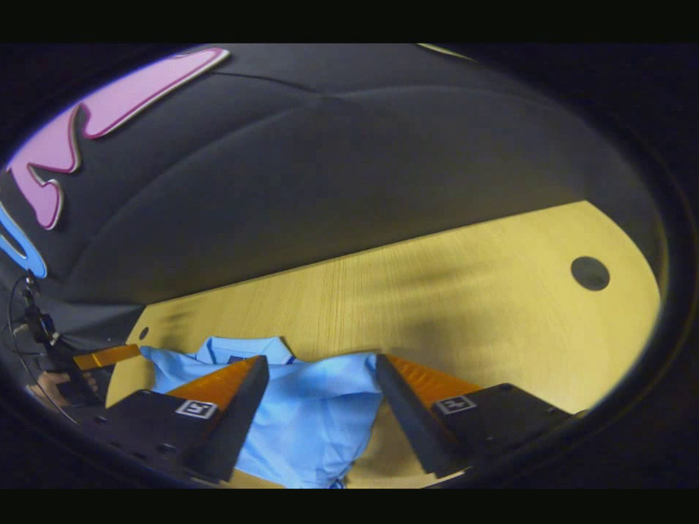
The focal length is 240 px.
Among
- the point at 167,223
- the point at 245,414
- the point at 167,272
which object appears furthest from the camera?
the point at 167,272

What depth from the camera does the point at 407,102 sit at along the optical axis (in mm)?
154

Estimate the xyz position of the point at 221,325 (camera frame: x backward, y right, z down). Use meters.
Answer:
(-0.348, -0.221, 0.128)

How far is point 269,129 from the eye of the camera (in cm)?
16.5

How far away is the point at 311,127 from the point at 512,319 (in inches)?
10.87

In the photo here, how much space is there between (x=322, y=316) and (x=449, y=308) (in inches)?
6.07

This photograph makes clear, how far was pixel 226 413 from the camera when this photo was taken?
0.208 ft

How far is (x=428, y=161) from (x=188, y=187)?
26.0 cm

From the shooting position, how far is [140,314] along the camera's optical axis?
21.97 inches

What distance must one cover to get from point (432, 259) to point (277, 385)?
9.64 inches

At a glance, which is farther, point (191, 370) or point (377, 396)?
point (191, 370)

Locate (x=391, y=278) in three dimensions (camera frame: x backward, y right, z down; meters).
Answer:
(-0.287, 0.053, 0.023)

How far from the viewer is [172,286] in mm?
406

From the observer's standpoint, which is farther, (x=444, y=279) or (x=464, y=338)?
(x=444, y=279)

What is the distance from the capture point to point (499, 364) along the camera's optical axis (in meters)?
0.158

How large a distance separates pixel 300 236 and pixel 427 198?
0.172 meters

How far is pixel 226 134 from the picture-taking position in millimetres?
158

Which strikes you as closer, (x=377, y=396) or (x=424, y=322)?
(x=377, y=396)

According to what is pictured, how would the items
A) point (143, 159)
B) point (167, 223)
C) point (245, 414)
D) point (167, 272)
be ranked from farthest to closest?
point (167, 272)
point (167, 223)
point (143, 159)
point (245, 414)

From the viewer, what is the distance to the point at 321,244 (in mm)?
321

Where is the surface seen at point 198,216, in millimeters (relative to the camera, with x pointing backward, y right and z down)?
(-239, -186, -67)

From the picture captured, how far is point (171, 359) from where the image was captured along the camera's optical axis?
253 mm

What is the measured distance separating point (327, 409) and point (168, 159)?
1.056 ft
